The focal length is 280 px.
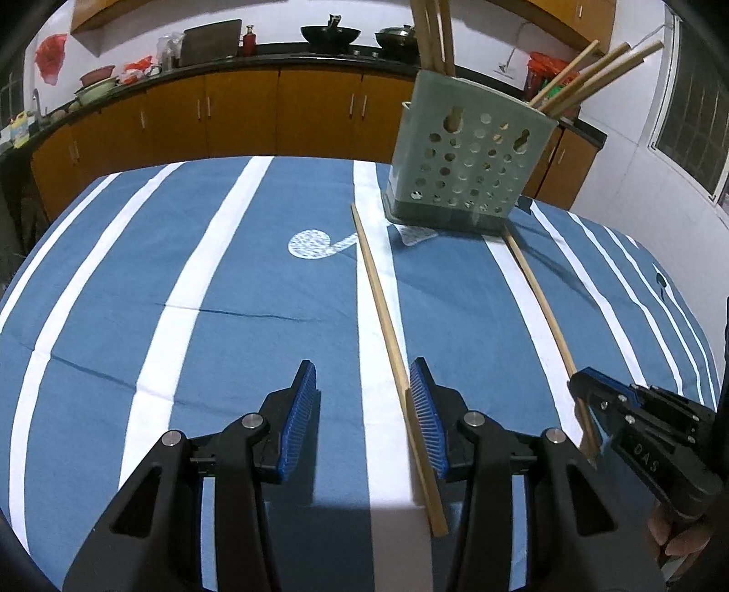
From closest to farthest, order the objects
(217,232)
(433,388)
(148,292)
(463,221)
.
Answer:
1. (433,388)
2. (148,292)
3. (217,232)
4. (463,221)

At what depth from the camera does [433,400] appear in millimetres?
93

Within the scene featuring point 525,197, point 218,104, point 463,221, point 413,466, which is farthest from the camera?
point 218,104

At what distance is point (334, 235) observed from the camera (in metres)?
0.23

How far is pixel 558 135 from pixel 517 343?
1717mm

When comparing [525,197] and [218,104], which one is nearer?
[525,197]

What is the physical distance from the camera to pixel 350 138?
4.054ft

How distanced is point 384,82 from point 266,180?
114.7 cm

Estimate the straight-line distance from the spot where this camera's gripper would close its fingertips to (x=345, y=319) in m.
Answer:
0.05

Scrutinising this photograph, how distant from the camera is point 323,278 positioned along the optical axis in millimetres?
196

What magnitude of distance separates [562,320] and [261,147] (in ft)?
4.76

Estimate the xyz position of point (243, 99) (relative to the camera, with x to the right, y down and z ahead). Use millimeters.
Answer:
(-570, -930, 1008)

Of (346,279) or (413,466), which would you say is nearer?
(413,466)

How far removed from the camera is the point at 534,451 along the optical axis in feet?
0.22

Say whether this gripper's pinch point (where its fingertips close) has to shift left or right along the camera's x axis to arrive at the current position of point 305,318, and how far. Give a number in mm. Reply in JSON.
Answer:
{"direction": "left", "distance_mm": 36}

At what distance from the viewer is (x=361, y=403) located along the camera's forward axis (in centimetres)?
14.1

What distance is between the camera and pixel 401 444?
12.8cm

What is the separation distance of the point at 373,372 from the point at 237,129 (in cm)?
144.5

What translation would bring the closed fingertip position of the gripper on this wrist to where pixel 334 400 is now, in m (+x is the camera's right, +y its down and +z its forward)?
(-0.015, 0.020, 0.010)

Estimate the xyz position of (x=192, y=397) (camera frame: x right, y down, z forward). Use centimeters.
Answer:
(-9.2, 5.5, 12.4)

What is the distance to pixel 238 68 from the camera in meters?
0.88

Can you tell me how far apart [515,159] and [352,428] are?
0.25 meters

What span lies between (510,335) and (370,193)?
199 millimetres

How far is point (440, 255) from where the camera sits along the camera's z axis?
9.28 inches

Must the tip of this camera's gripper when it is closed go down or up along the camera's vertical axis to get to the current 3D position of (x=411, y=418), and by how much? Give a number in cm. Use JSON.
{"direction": "down", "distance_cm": 3.1}

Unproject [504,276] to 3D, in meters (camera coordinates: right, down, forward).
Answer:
(0.127, -0.017, 0.232)

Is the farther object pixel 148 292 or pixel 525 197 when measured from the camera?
pixel 525 197
